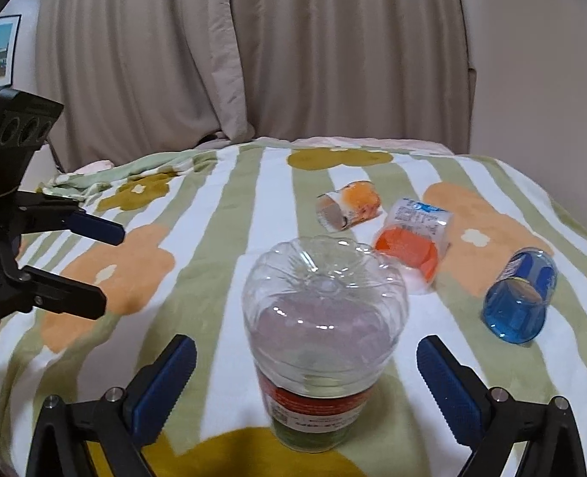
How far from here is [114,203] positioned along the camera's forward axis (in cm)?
59.0

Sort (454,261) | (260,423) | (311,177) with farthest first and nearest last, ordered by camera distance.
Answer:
(311,177) > (454,261) > (260,423)

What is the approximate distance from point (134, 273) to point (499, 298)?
42.0 centimetres

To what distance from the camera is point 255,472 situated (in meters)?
0.109

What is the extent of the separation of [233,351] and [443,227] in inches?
9.89

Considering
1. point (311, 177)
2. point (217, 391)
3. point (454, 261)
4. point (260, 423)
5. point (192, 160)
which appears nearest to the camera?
point (260, 423)

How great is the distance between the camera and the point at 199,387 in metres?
0.164

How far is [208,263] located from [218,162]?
465mm

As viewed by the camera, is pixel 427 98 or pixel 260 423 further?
pixel 427 98

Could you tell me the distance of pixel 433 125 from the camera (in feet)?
3.072

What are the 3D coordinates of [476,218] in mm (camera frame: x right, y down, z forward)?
(287, -39, 340)

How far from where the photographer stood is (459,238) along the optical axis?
312 mm

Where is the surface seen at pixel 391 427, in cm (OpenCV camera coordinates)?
(6.3, 12.1, 12.8)

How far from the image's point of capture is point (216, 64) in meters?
0.701

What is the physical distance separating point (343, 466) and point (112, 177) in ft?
3.362

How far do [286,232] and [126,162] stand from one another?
42.14 inches

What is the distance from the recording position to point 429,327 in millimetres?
198

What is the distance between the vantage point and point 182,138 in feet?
3.057

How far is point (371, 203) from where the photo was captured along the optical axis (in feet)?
1.184

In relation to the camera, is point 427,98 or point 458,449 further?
point 427,98

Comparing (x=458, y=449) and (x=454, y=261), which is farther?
(x=454, y=261)

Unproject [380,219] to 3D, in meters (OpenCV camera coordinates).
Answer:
(0.126, -0.029, 0.369)
